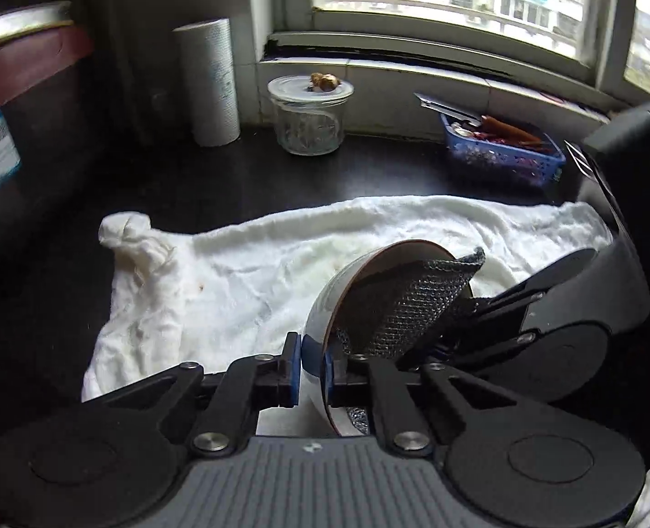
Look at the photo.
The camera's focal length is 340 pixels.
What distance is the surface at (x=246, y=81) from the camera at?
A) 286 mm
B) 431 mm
B)
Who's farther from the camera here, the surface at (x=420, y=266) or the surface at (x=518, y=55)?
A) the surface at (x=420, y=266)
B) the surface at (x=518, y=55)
B)
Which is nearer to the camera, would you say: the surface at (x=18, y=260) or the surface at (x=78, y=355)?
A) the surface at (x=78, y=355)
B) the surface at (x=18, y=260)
A)
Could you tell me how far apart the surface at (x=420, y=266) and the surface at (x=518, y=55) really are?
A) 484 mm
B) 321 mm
A)
